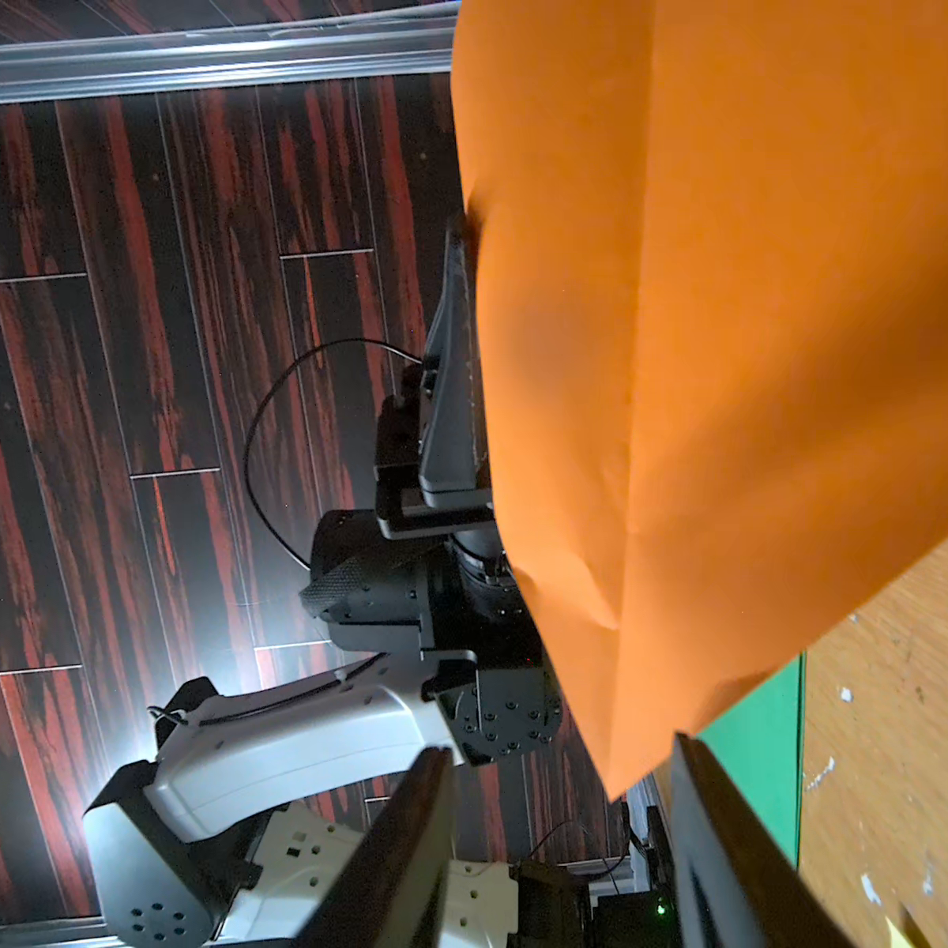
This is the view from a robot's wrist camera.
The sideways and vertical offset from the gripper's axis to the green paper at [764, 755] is 8.9 centimeters right and 10.9 centimeters down.
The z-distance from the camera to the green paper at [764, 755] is 22.0 centimeters.
